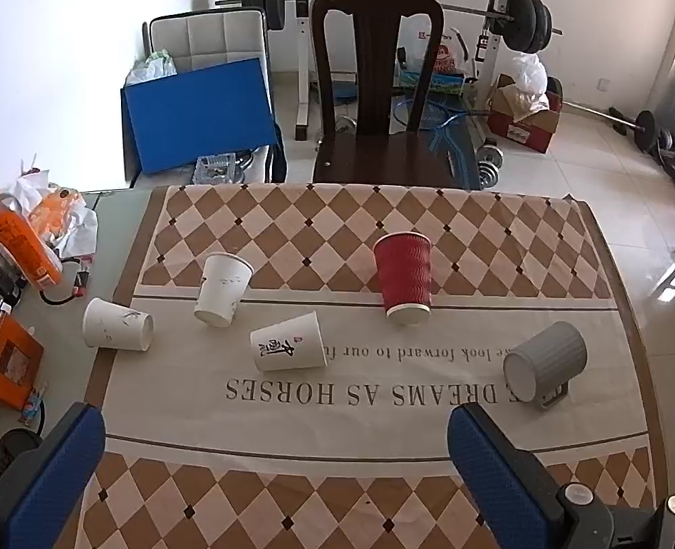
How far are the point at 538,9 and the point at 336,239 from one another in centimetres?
182.8

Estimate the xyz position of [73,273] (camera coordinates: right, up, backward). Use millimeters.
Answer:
(-454, 3, -621)

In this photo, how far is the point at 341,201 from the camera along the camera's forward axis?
2.443 feet

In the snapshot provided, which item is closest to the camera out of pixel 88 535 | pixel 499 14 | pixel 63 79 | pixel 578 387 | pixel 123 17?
pixel 88 535

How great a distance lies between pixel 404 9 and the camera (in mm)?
1114

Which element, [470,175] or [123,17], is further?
[470,175]

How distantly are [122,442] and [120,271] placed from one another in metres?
0.294

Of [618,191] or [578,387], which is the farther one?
[618,191]

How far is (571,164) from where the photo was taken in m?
2.122

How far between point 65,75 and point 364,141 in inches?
38.94

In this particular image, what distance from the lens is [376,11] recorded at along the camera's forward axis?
3.674 feet

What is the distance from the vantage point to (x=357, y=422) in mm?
515

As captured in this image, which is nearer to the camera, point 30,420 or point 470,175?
point 30,420

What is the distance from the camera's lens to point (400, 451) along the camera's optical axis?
494mm

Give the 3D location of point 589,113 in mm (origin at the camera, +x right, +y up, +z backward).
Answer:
(1894, 1157, -2505)

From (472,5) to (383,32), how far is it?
1294 millimetres

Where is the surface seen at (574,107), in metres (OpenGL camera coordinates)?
(1.750, 1.175, -2.485)

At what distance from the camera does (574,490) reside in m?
0.076

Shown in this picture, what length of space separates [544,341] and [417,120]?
1.108m

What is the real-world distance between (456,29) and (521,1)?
0.538 m

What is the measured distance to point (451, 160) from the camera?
1795 mm

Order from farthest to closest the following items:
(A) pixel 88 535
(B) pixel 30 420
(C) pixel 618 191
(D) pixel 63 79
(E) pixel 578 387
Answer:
1. (C) pixel 618 191
2. (D) pixel 63 79
3. (E) pixel 578 387
4. (B) pixel 30 420
5. (A) pixel 88 535

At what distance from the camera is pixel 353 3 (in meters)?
1.097
